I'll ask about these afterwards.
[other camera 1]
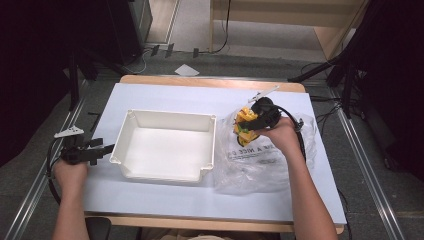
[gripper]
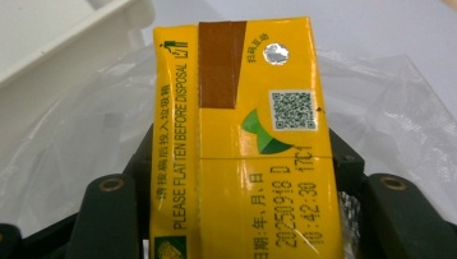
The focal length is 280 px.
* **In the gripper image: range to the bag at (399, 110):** 0.146 meters.
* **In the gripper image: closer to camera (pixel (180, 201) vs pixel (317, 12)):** Pixel (180, 201).
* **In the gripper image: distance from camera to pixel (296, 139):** 0.073 meters.
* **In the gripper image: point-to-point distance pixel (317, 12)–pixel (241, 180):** 0.202 meters.
